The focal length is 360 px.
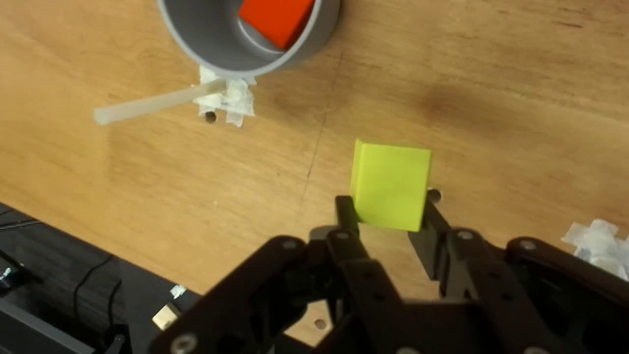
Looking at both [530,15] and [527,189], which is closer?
[530,15]

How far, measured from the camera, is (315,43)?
186 mm

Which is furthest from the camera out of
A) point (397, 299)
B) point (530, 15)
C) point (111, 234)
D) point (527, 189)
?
point (111, 234)

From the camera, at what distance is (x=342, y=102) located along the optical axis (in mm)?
224

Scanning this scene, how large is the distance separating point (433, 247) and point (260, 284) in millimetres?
71

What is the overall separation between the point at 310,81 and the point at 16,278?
1.851 m

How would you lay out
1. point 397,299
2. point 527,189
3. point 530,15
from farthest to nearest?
point 527,189 → point 530,15 → point 397,299

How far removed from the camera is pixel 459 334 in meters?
0.085

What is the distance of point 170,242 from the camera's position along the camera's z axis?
29.9 cm

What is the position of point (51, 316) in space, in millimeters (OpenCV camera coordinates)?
(-1137, 593, 1555)

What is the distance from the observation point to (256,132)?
9.72 inches

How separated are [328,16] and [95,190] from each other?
0.250 metres

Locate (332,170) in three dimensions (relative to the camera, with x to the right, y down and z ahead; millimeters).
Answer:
(11, -6, 238)

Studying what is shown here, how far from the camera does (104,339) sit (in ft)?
4.265

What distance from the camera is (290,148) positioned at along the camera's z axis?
243mm

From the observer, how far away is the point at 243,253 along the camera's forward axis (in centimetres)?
27.9

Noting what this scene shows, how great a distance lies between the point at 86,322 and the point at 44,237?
1.269 feet

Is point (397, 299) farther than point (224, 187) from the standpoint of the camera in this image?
No

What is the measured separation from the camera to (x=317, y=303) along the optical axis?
0.272 m

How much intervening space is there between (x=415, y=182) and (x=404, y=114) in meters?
0.078

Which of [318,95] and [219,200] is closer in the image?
[318,95]

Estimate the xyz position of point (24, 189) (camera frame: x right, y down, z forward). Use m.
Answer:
(-0.271, 0.009, 0.336)

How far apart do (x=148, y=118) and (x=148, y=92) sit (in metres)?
0.019
